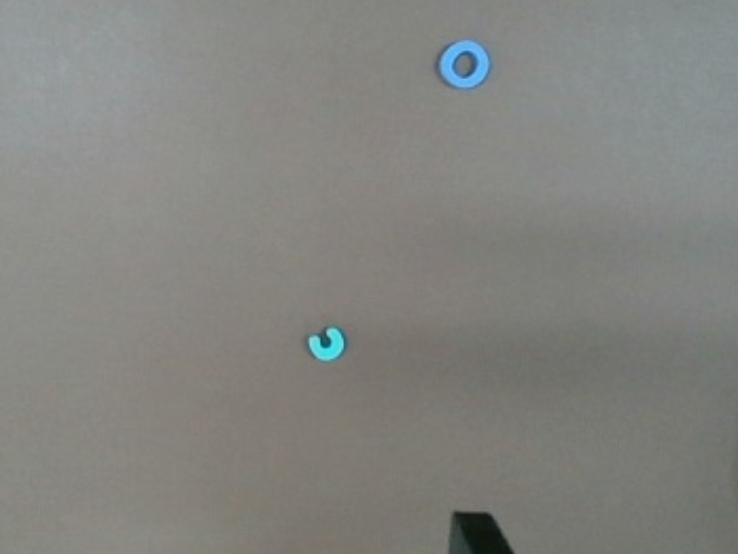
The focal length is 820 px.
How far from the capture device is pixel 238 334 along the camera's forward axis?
1.988ft

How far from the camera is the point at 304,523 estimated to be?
63.8cm

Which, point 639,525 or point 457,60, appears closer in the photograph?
point 457,60

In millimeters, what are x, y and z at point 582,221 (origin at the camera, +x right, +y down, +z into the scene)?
(153, -41, 624)

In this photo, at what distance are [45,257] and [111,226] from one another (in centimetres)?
5.4

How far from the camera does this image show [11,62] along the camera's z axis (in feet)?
1.807

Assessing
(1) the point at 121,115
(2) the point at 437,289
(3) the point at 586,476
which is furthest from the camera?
(3) the point at 586,476

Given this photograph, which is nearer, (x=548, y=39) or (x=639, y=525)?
(x=548, y=39)

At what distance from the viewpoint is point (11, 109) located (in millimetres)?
556

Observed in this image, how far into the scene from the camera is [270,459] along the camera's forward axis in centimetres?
62.6

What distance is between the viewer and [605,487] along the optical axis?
2.174 feet

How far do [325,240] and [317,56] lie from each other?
5.21 inches

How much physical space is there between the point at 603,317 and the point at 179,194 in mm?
326

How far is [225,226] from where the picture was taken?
59.1 centimetres

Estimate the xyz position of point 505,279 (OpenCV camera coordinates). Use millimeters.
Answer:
(99, 1, 624)

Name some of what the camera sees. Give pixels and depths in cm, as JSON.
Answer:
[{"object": "teal letter", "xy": [323, 342], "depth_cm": 61.3}]

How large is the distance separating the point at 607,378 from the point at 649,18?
26.4 cm

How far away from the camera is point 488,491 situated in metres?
0.652
